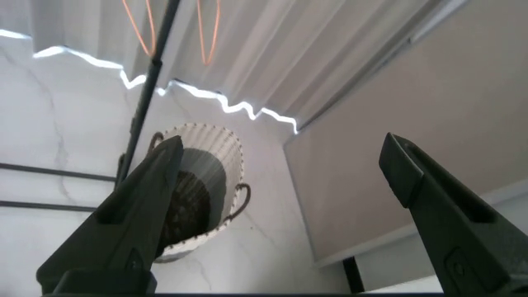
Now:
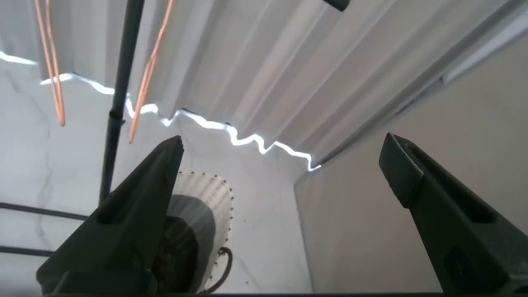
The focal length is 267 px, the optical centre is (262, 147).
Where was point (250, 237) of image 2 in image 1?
hidden
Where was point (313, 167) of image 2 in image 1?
[298, 130]
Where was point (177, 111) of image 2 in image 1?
[170, 82]
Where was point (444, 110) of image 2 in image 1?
[411, 66]
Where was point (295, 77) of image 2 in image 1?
[281, 43]
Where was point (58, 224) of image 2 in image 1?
[79, 184]
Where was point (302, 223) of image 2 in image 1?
[293, 178]
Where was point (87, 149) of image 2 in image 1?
[91, 118]
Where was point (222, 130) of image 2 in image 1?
[213, 99]
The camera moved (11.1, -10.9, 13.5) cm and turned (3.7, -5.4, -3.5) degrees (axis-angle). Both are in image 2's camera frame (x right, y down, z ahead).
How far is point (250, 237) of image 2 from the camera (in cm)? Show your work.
Match in image 1: hidden, so can't triangulate
Estimated depth ≈ 132.1 cm
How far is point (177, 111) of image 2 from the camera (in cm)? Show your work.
Match in image 1: (170, 82)
Lens distortion: small
Without the rotation = (170, 82) rotated by (-3.7, 5.4, 3.5) degrees = (202, 97)
Parallax in x = 202 - 177 = 25 px
Pixels from centre = 202 - 262 = -60 px
Depth = (focal length * move right - pixels from centre * move ahead) / parallax = (267 * 11.1 - (-60) * 13.5) / 25 = (2963.7 - (-810)) / 25 = 3773.7 / 25 = 150.9 cm
